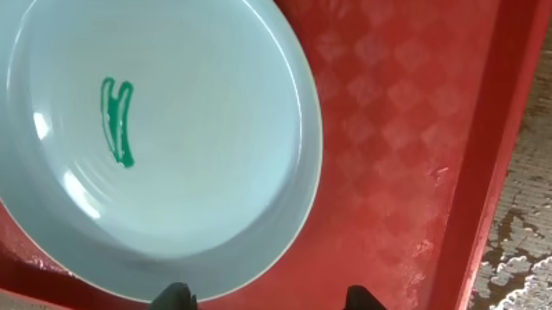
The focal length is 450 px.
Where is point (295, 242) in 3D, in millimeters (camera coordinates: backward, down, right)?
(-236, 46, 10)

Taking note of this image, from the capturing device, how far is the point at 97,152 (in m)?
0.241

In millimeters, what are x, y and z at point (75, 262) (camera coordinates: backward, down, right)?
(-249, 60, -112)

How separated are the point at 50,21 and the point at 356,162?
16.9 cm

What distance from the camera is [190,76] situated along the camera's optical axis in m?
0.216

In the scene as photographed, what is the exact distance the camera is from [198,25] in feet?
0.679

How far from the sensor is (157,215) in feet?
0.804

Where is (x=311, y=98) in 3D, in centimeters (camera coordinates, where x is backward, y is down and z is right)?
(-20.1, -2.5, 1.6)

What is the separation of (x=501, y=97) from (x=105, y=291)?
0.238 meters

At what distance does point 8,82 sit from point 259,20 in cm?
14.3

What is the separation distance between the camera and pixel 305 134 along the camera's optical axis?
208 millimetres

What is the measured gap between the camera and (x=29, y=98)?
239 mm

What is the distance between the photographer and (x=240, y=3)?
7.82 inches

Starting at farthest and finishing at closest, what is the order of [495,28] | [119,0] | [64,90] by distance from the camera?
[64,90] > [119,0] > [495,28]

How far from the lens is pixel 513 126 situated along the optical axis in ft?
0.610

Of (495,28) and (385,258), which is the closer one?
(495,28)

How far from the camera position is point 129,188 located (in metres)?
0.244

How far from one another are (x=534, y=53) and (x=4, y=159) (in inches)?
10.46

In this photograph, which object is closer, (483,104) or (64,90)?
(483,104)

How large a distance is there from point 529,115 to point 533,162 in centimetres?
2.1

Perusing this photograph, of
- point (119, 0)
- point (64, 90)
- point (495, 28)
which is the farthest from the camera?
point (64, 90)

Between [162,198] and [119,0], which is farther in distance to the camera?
[162,198]

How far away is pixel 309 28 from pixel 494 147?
3.74 inches
